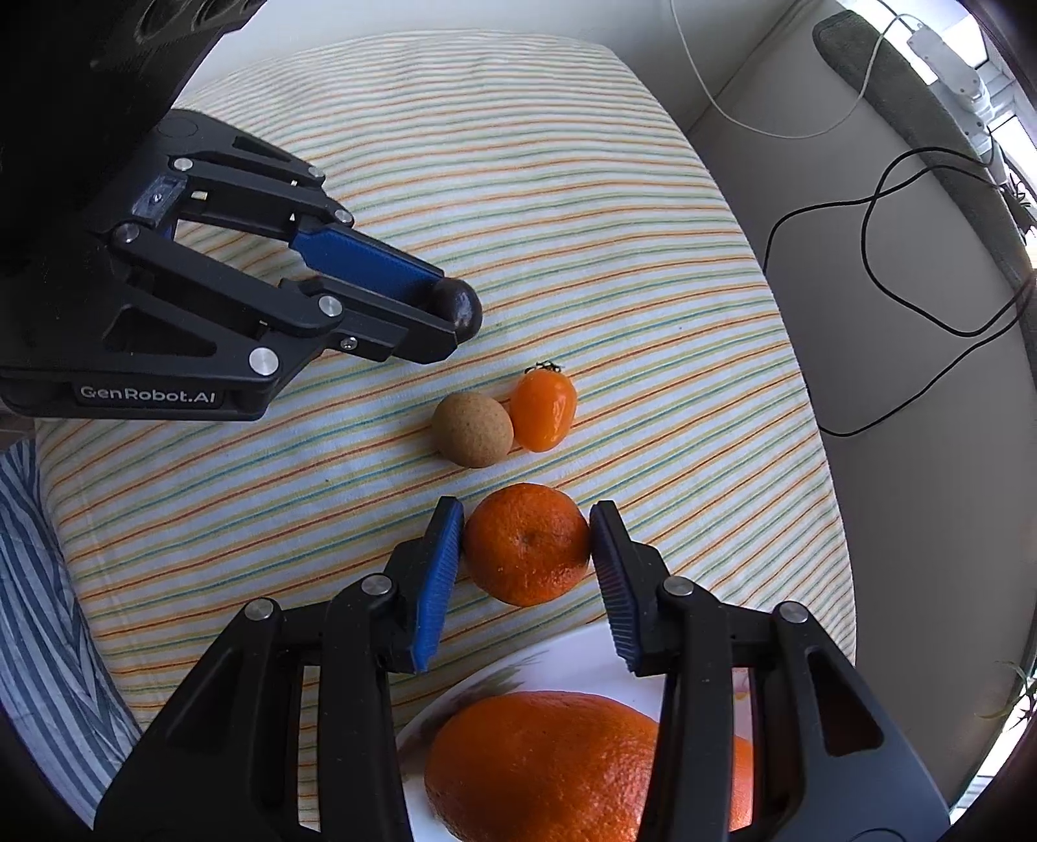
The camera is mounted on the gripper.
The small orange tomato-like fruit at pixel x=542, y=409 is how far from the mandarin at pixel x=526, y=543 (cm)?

Looks like 4.8 cm.

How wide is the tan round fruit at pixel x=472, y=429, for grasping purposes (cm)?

2.9 cm wide.

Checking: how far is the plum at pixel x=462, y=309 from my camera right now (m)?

Maybe 0.135 m.

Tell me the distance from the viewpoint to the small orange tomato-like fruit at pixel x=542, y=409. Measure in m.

Roughly 0.139 m.

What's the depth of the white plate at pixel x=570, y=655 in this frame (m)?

It's roughly 0.121 m from the lens.

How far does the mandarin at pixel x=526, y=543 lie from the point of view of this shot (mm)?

Estimated at 113 mm.

